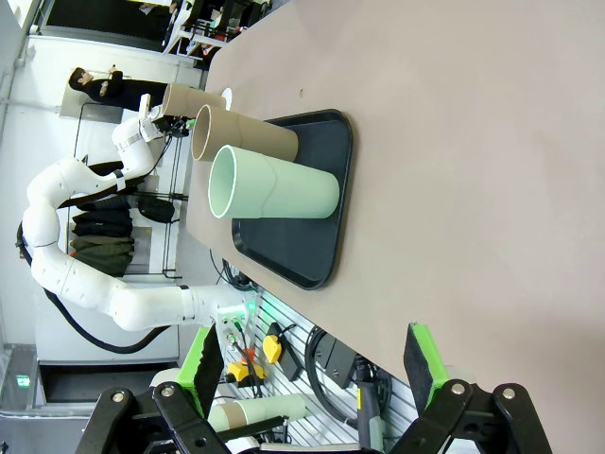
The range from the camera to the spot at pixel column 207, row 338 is 128 millimeters.
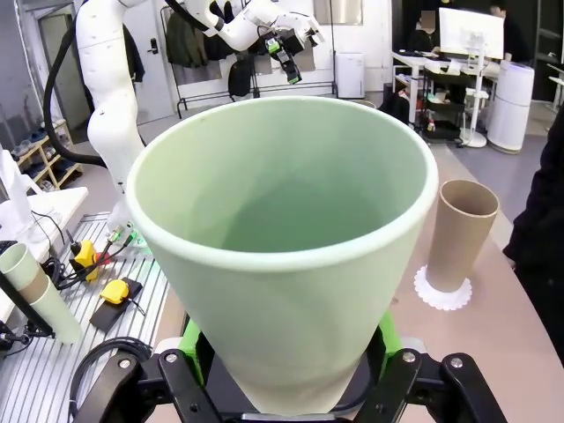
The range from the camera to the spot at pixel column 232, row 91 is 3605 millimeters.
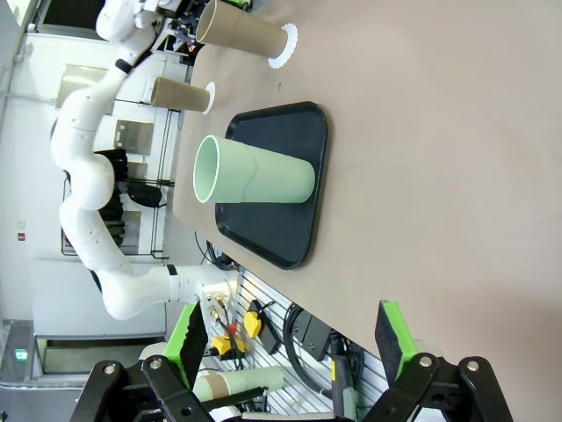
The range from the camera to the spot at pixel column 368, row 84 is 384 millimeters.
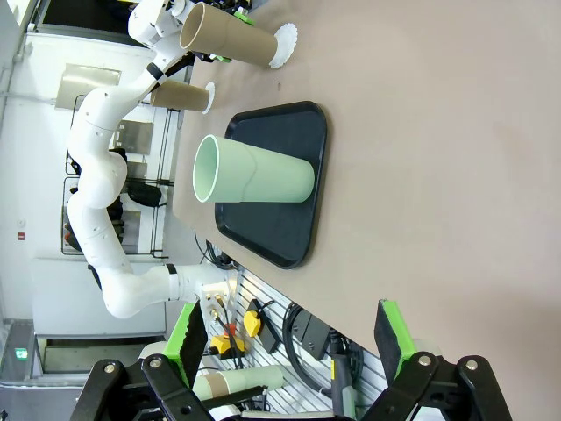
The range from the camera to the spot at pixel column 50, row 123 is 3154 millimeters.
